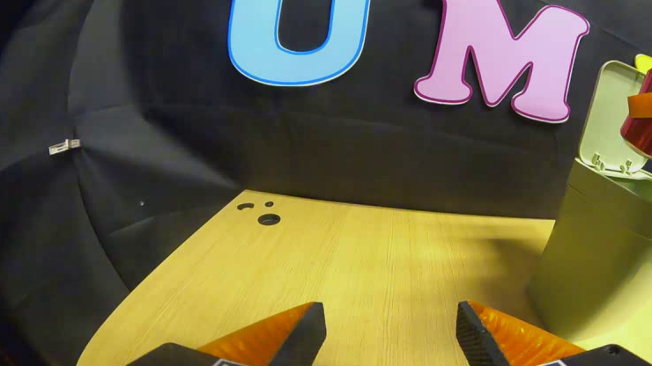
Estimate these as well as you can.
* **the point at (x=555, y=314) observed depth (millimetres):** 281
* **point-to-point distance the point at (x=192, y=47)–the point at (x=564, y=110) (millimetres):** 851
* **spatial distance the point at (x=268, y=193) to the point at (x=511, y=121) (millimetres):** 651
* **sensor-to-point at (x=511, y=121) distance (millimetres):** 486
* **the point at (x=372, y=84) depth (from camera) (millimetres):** 525
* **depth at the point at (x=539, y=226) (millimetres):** 598
